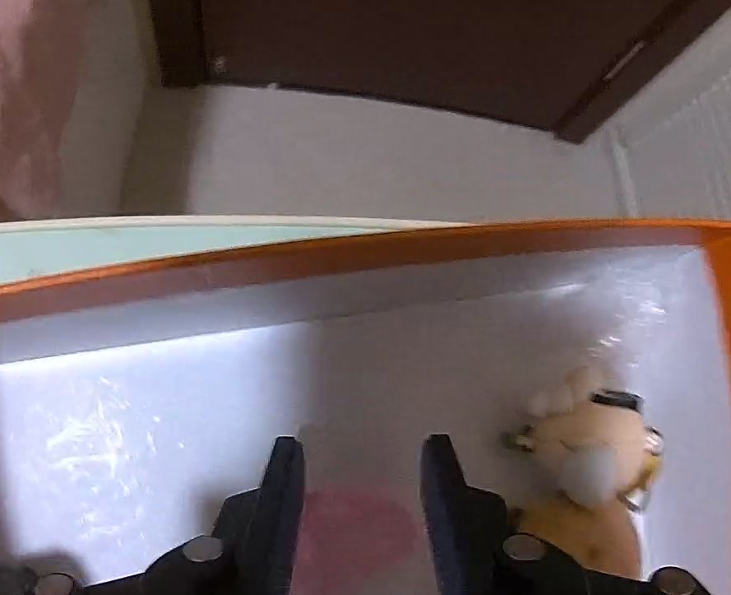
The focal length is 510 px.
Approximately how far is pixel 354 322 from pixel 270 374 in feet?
0.089

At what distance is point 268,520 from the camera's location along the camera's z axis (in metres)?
0.082

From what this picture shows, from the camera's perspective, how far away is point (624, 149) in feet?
2.819

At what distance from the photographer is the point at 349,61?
30.32 inches

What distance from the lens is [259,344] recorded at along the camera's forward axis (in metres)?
0.134

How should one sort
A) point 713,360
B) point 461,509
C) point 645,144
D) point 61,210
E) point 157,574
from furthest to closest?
point 645,144 → point 61,210 → point 713,360 → point 461,509 → point 157,574

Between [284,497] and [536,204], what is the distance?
2.989 feet

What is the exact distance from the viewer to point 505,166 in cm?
91.3

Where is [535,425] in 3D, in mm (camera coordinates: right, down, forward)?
(50, 38, 140)

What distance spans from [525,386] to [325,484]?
0.218 feet

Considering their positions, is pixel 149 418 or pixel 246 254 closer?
pixel 246 254

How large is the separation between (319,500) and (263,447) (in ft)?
0.071

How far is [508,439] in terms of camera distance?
5.60 inches

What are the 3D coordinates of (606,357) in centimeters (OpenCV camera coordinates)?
(7.9, 1.9, 15.1)

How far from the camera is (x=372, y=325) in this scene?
0.140 m

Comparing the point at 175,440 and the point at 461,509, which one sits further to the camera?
the point at 175,440

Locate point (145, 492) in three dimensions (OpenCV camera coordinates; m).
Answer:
(-0.060, 0.053, 0.121)

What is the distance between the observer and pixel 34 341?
3.98 inches

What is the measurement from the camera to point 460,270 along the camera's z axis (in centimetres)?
11.5

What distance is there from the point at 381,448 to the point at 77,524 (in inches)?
3.54

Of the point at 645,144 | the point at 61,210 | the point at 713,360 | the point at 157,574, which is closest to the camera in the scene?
the point at 157,574

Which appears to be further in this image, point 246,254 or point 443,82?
point 443,82

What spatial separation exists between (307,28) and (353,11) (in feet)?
0.259
